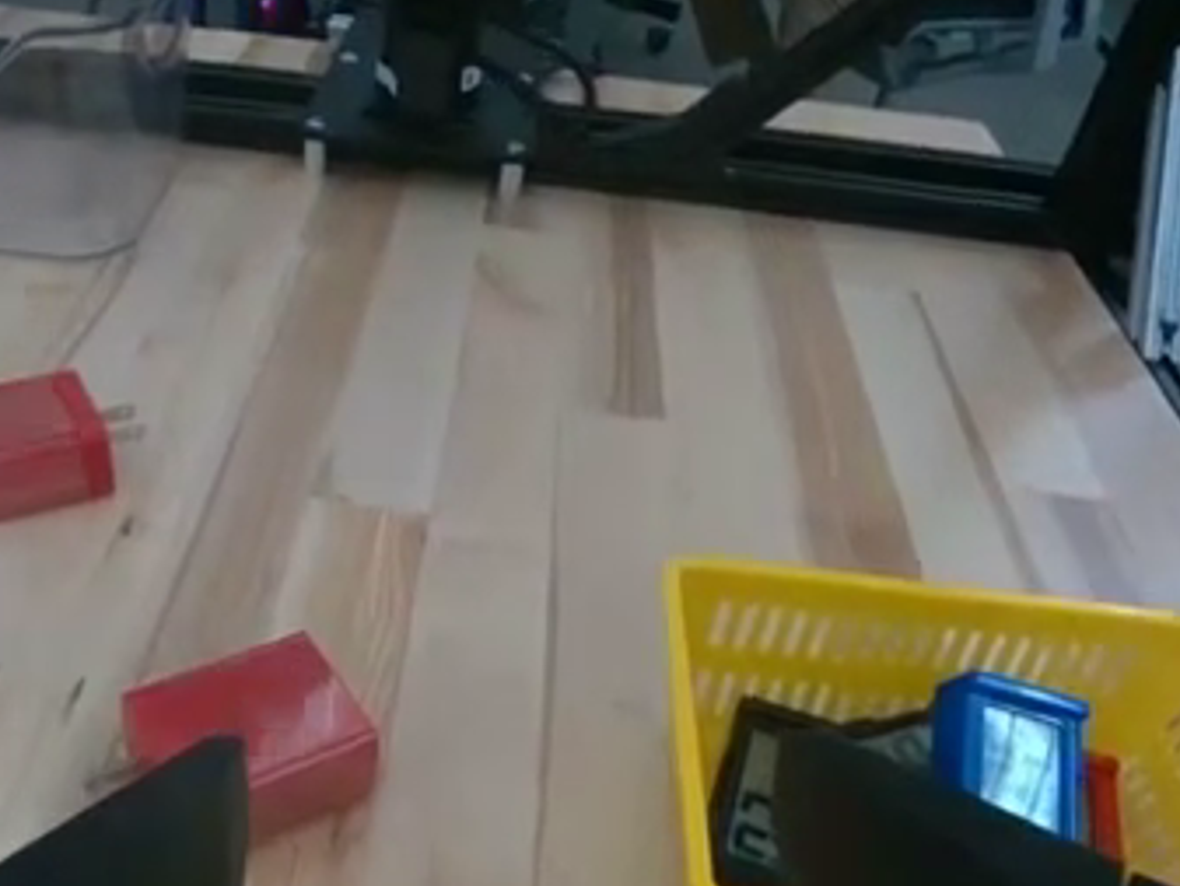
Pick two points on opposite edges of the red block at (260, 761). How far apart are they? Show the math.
Physical span: about 4.9 cm
Endpoints: (221, 662), (286, 828)
Apparent span = sqrt((286 - 221)^2 + (828 - 662)^2) = 178 px
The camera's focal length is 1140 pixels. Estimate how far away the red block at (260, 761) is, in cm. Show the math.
Depth = focal length * physical span / apparent span = 1140 * 4.9 / 178 = 31.4 cm
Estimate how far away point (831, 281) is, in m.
0.58
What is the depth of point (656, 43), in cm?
324.9
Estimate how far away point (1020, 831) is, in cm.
8.2
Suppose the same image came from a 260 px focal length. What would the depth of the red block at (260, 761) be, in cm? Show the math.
Depth = focal length * physical span / apparent span = 260 * 4.9 / 178 = 7.2 cm
